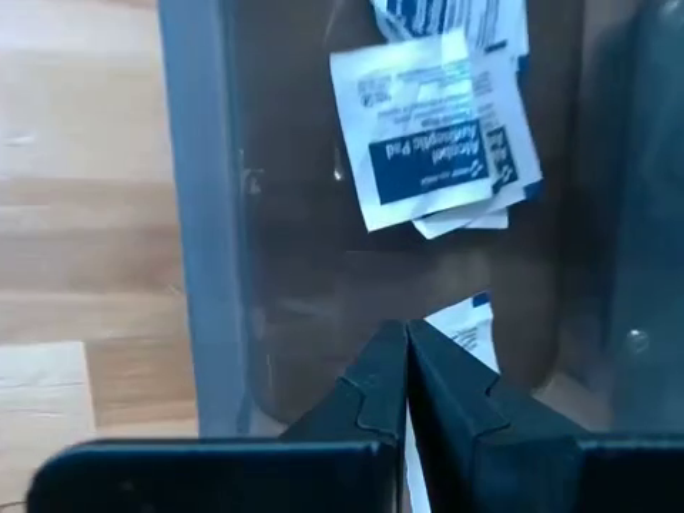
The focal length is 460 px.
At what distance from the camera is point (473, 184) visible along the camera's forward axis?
0.490ft

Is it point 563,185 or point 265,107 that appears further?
point 563,185

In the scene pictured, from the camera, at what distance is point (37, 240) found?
0.491ft

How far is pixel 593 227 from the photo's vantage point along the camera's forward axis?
171mm

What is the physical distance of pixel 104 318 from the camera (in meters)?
0.16

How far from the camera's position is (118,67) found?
0.469 ft

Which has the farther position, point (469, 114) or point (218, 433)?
point (218, 433)

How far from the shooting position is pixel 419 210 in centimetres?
14.8

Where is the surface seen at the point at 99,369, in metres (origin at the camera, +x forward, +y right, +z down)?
(0.162, -0.083, 0.039)

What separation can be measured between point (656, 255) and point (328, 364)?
130 millimetres

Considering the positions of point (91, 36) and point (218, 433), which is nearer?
point (91, 36)

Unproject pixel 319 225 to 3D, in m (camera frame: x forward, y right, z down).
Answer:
(0.159, -0.007, -0.011)

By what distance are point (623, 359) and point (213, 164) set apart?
0.545 feet

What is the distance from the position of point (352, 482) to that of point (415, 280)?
13.7 centimetres

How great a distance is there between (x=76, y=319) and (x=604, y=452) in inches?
6.46

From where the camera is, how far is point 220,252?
158 millimetres

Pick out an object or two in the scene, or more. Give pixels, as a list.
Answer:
- clear bin (203,214)

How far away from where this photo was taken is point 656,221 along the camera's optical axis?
165 mm
